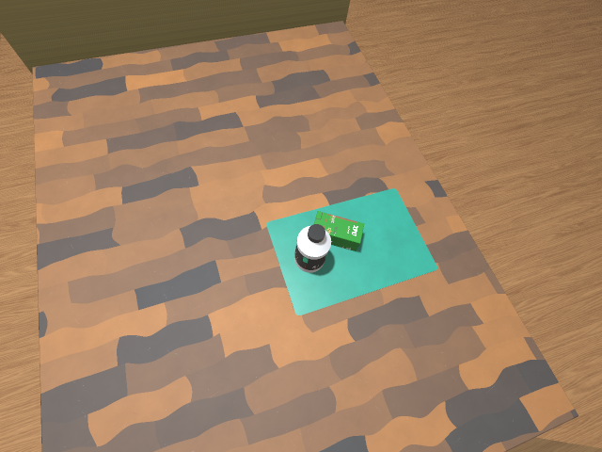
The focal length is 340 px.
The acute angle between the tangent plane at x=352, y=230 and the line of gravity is 90 deg.
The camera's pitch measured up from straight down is 26 deg.
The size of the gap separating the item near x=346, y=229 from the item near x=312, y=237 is 0.010 m.
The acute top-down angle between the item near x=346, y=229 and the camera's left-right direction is 15 deg.
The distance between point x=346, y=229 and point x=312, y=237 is 0.127 m.
